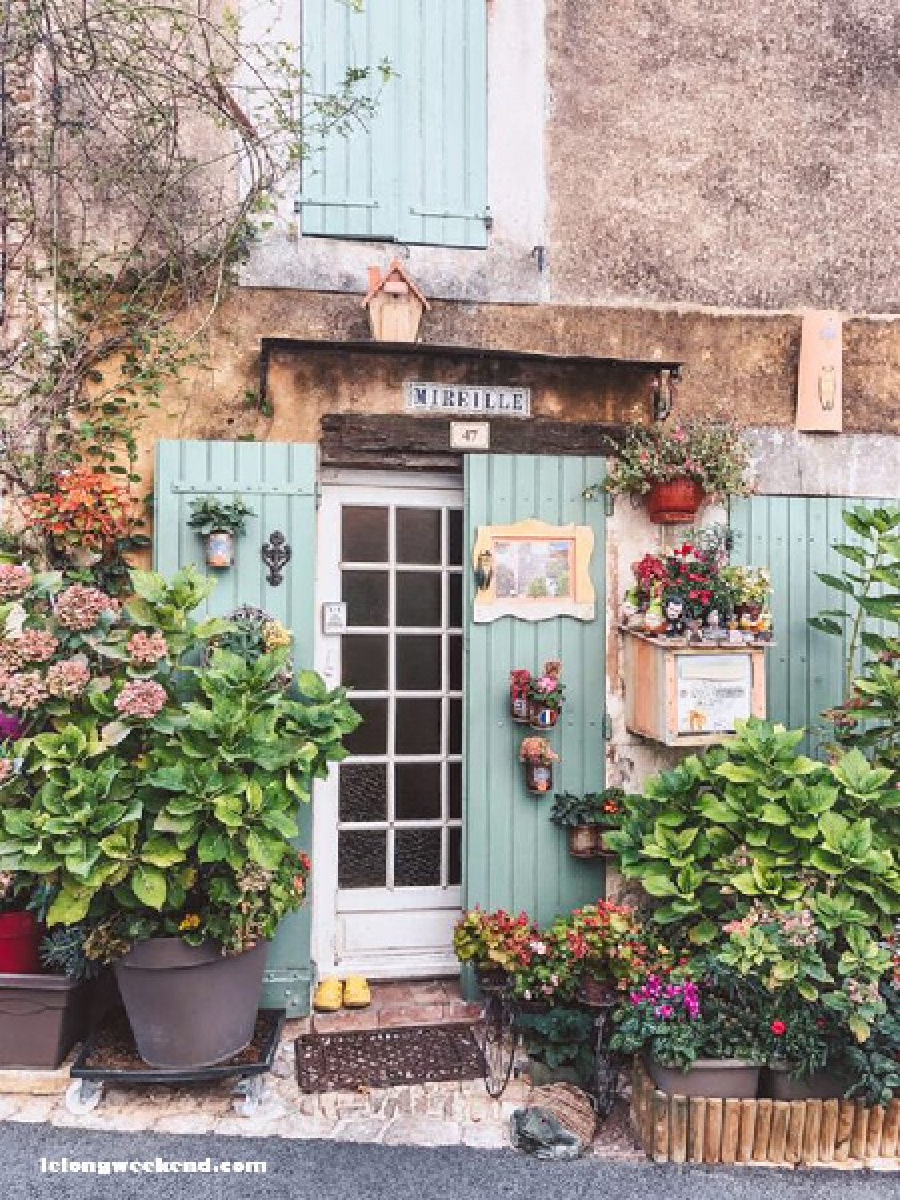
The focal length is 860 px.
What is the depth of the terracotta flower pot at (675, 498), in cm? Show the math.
Opposite edges: (646, 501), (703, 501)
Real span ≈ 27.9 cm
Span in pixels = 703 - 646 = 57 px
Depth = focal length · real span / span in pixels = 860 · 27.9 / 57 = 420.9 cm
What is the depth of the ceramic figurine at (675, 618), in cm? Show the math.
Opposite edges: (674, 595), (675, 637)
Real span ≈ 19.3 cm
Span in pixels = √((675 - 674)² + (637 - 595)²) = 42 px
Depth = focal length · real span / span in pixels = 860 · 19.3 / 42 = 395.2 cm
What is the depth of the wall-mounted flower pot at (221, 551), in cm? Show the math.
Opposite edges: (219, 531), (219, 571)
Real span ≈ 18.0 cm
Span in pixels = 571 - 531 = 40 px
Depth = focal length · real span / span in pixels = 860 · 18.0 / 40 = 387.0 cm
